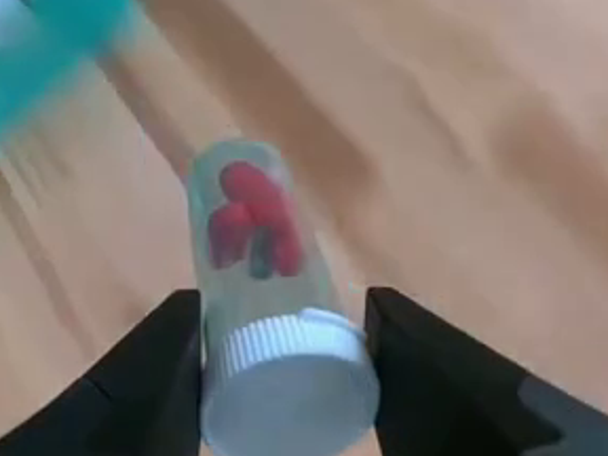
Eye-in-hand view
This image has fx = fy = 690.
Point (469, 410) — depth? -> approximately 7.0 cm
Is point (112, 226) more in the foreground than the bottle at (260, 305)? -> no
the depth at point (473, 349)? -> approximately 8.6 cm
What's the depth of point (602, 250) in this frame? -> approximately 32.5 cm
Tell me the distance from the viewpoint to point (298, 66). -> approximately 38.4 cm
